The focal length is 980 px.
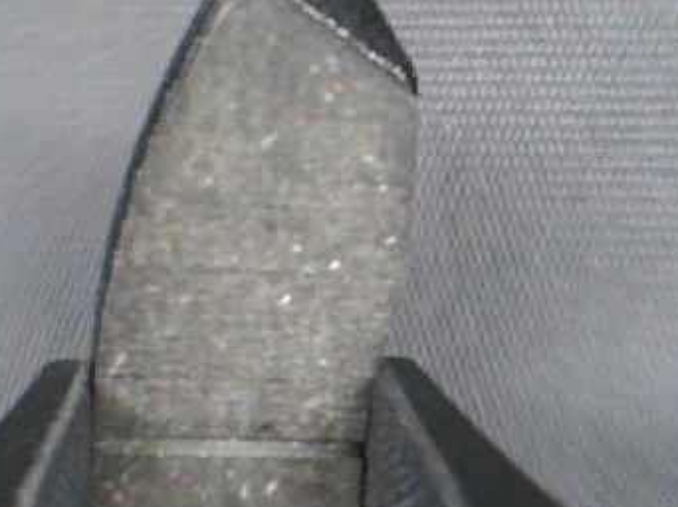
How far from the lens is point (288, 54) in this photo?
0.345 ft

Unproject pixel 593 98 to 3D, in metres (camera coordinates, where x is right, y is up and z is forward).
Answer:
(0.042, 0.026, 0.168)

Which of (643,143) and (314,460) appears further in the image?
(643,143)

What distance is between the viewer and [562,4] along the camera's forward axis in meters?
0.166

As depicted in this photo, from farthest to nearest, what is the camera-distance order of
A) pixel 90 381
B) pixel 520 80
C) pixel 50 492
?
pixel 520 80, pixel 90 381, pixel 50 492

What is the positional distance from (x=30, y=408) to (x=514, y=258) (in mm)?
92

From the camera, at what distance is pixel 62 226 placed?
17.5 centimetres

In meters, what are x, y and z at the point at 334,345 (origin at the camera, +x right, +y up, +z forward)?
(-0.001, -0.011, 0.115)

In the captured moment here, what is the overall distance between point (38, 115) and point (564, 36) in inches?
3.65

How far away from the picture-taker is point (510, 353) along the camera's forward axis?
0.172m

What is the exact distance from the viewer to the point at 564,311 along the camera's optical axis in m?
0.171

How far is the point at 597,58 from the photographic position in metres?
0.167

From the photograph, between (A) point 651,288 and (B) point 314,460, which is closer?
(B) point 314,460

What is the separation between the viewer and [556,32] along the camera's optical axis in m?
0.167

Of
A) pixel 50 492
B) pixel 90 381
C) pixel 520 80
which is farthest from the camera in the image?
pixel 520 80

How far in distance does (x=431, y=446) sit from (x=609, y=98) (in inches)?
3.46

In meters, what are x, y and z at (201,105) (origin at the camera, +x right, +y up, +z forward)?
(-0.015, 0.016, 0.105)

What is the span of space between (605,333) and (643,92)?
0.133ft

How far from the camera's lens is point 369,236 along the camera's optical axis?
4.42 inches

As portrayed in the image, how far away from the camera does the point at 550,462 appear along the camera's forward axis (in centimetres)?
17.4

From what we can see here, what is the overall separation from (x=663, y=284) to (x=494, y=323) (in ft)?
0.091

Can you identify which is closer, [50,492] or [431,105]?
[50,492]

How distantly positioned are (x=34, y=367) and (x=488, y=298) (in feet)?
0.271
